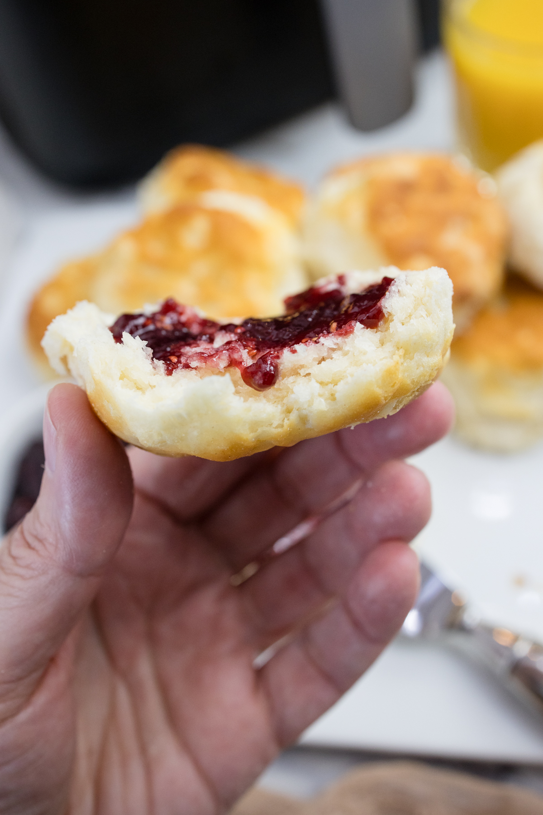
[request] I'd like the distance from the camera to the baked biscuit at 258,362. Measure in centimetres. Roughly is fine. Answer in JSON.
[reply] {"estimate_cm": 17}
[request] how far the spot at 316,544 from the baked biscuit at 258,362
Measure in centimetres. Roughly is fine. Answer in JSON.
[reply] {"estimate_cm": 8}
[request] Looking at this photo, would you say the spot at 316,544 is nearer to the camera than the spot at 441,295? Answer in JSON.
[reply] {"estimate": false}
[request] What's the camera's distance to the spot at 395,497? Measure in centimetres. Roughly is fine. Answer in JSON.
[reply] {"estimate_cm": 22}
